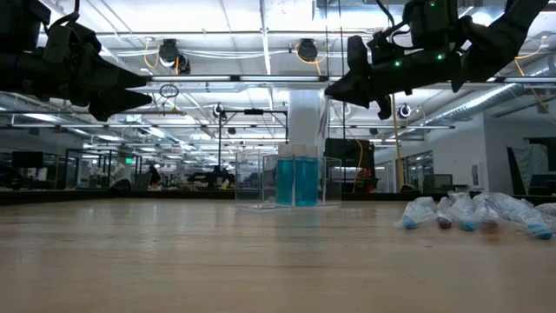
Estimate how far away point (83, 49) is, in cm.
35.7
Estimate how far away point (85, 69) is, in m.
0.354
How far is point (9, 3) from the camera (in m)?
0.371
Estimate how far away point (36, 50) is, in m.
0.378
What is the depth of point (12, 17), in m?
0.372
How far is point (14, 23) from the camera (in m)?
0.373
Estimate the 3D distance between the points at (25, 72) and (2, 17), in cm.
7.7
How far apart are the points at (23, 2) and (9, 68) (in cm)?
9.6
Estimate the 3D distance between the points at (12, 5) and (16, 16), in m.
0.013
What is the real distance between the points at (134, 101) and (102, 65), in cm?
8.1
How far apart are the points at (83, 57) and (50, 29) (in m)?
0.041
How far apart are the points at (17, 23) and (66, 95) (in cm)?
10.8
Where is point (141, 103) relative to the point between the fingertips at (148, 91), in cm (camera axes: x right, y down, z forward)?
-2.2, 1.5, 2.1
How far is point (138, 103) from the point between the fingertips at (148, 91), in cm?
3.6
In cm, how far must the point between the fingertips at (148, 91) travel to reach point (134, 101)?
4.0
